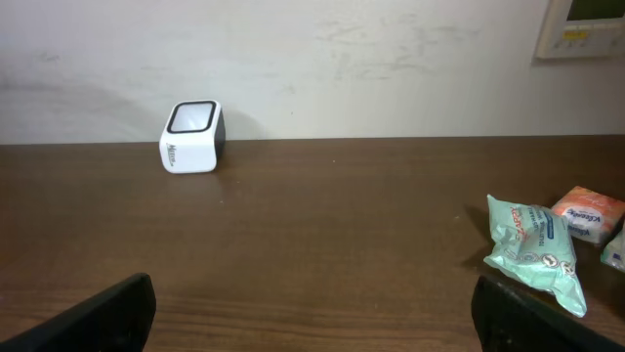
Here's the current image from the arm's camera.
Which one are the fingertips closer to: the orange packet seen at (591, 210) or the green packet seen at (532, 255)? Answer in a sentence. Between the orange packet seen at (591, 210) and the green packet seen at (532, 255), my fingertips are closest to the green packet.
